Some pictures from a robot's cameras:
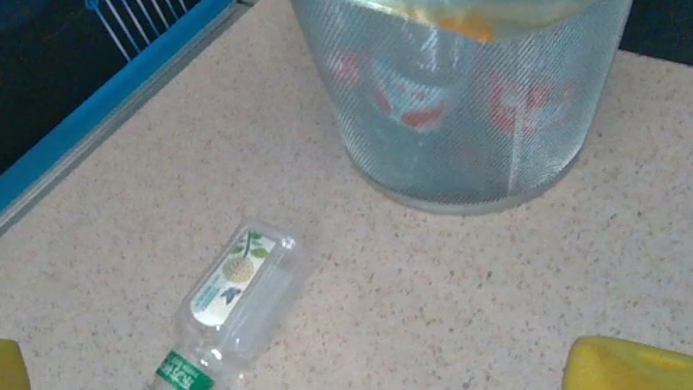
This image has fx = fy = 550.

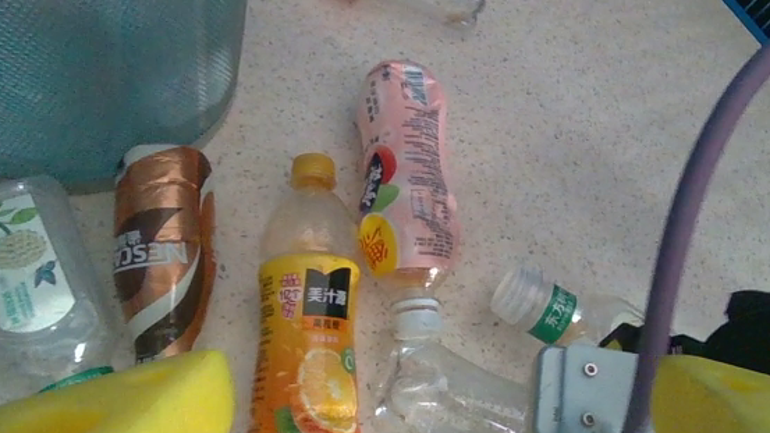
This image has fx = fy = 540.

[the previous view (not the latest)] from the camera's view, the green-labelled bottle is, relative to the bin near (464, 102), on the left.
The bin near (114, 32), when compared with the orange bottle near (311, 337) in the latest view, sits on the left.
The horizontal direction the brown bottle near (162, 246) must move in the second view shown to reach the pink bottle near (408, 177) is right.
